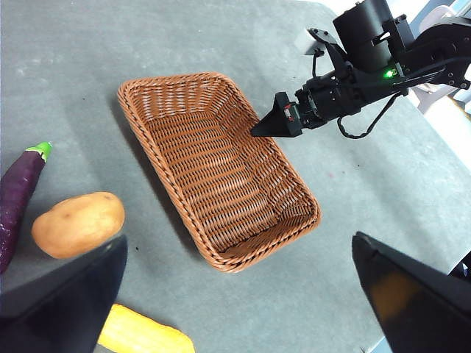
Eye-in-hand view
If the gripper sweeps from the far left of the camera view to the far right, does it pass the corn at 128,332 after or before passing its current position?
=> before
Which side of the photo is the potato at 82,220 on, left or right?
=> left
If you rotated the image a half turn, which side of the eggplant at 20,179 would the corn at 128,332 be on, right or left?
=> left
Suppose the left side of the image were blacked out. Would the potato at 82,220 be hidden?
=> yes
